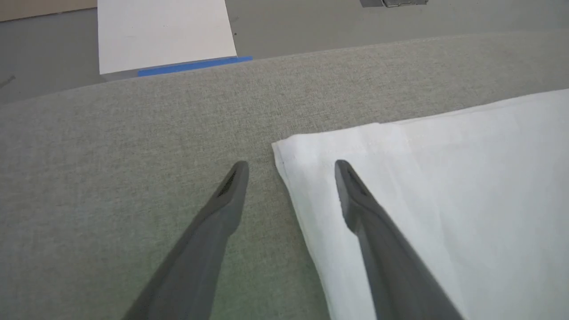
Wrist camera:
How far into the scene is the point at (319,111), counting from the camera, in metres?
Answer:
0.147 m
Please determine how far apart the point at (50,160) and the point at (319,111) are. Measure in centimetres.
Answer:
16.6 cm
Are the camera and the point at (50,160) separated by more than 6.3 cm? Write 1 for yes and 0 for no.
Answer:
1
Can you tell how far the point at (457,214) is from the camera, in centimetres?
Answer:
13.3 cm
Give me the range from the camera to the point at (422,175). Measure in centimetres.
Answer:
13.8 cm
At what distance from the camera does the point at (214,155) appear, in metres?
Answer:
0.131 m
